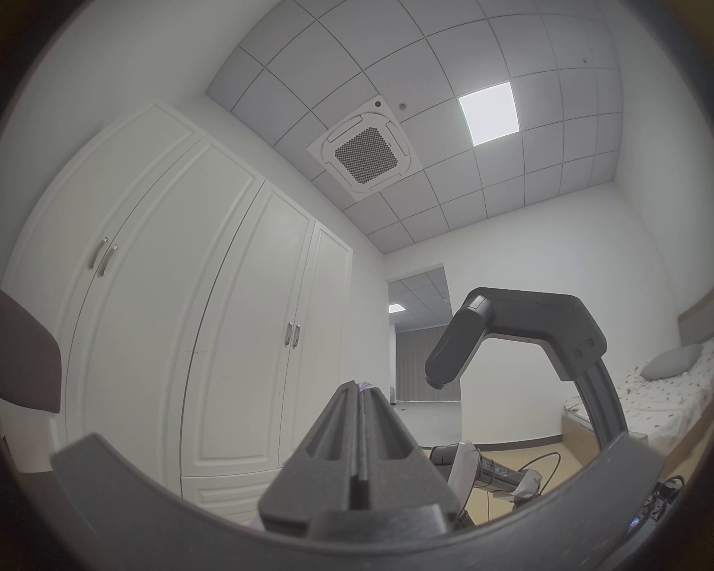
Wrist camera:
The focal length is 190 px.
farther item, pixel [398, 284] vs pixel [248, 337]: Pixel [398, 284].
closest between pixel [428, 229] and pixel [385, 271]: Pixel [428, 229].
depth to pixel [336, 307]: 1.16 meters.
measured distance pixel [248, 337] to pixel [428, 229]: 2.76 meters.
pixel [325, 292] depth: 1.11 meters.
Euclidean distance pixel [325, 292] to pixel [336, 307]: 0.12 meters.
